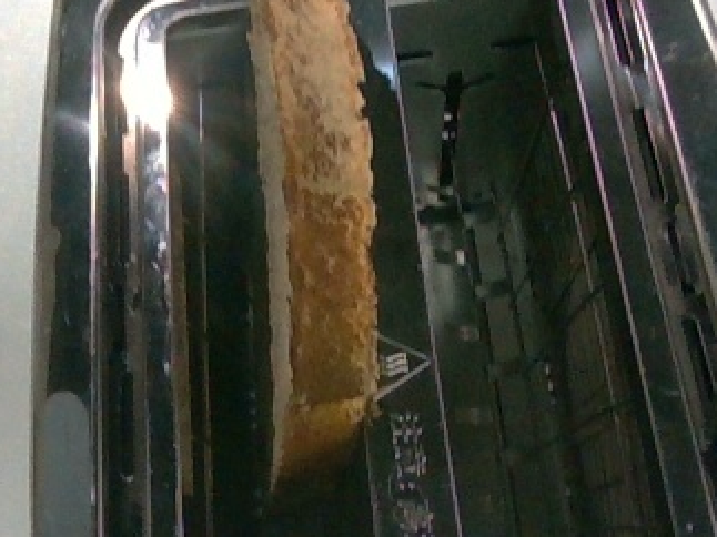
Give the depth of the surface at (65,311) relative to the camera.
18.4 cm.
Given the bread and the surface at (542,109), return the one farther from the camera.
The surface at (542,109).
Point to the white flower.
I can't see the white flower here.
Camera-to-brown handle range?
I can't tell, because I don't see any brown handle.
